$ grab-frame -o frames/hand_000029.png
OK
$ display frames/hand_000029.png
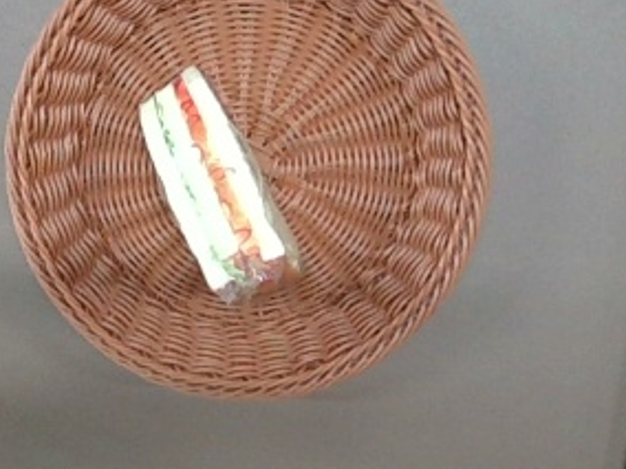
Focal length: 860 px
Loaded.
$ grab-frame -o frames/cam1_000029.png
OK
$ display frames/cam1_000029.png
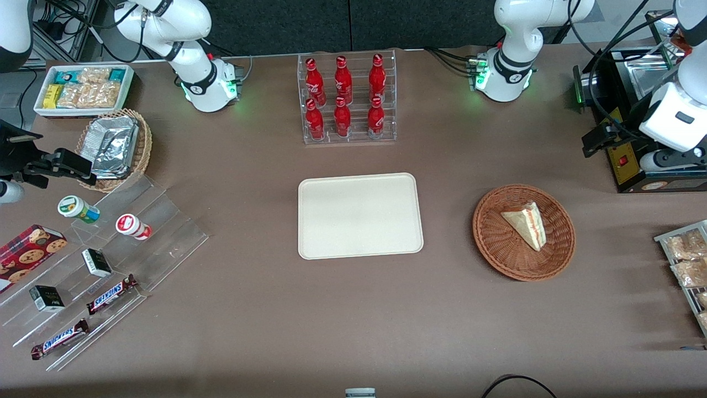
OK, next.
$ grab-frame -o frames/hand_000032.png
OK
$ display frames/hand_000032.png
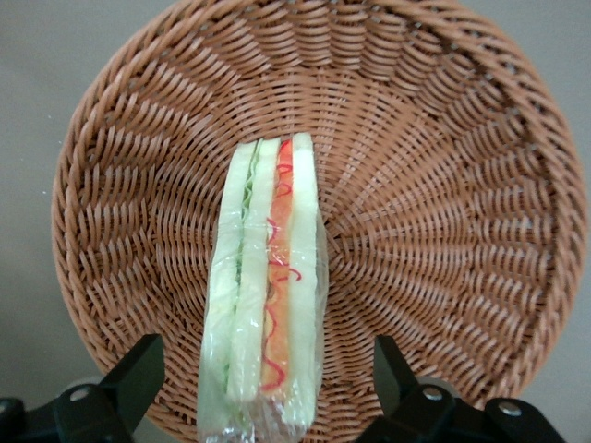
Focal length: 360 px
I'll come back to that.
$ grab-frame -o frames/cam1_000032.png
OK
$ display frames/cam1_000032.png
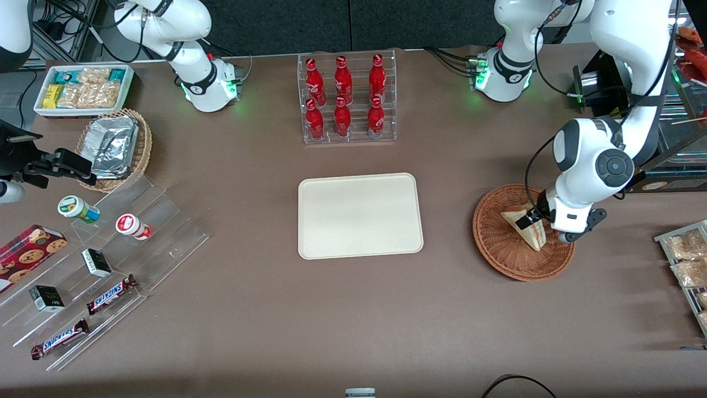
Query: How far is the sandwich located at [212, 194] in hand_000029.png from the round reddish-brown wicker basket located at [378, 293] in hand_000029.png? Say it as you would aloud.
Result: Fifteen centimetres
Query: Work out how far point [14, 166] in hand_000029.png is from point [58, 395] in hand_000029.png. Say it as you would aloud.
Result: Eighteen centimetres
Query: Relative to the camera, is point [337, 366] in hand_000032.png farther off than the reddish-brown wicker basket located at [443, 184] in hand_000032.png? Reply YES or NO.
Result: YES
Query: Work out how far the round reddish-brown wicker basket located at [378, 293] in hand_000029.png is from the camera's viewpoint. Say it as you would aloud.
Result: Fifty-seven centimetres
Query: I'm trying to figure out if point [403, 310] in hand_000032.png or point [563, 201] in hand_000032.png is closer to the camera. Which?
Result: Point [563, 201] in hand_000032.png
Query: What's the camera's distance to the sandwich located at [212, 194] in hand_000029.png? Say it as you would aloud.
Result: Forty-eight centimetres
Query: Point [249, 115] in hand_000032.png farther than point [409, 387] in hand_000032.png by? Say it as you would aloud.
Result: Eleven centimetres
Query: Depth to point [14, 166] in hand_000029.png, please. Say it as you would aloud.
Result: Fifty-one centimetres
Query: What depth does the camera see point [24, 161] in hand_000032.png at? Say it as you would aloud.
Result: Twenty-five centimetres
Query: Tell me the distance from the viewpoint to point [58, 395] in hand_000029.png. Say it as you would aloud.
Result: Fifty-nine centimetres
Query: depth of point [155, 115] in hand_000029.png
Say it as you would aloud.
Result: Fifty-two centimetres
